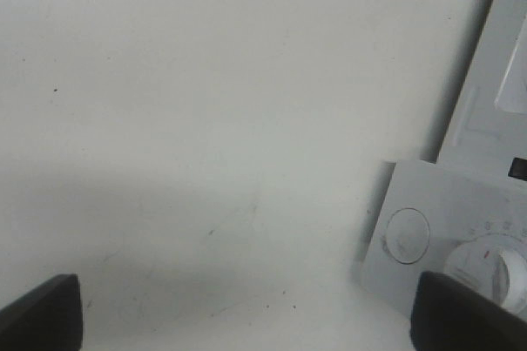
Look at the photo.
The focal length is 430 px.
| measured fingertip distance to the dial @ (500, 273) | 15 centimetres |
